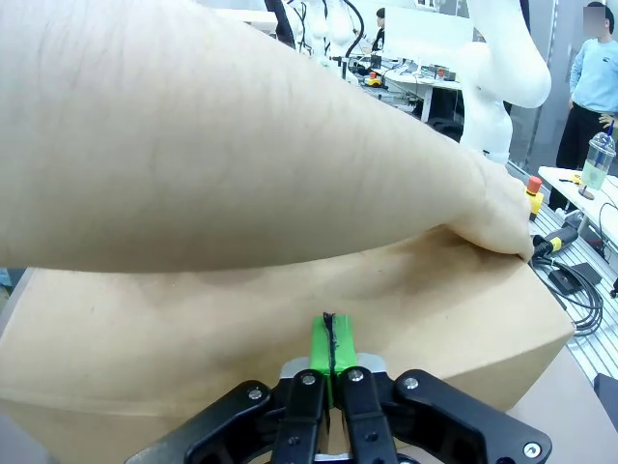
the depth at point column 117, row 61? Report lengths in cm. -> 7 centimeters
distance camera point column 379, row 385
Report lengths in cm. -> 10 centimeters
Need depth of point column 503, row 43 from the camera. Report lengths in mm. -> 482 millimeters
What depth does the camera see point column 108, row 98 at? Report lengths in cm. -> 7 centimeters
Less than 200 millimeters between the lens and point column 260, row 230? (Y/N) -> Y
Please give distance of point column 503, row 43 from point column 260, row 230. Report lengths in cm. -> 62 centimeters
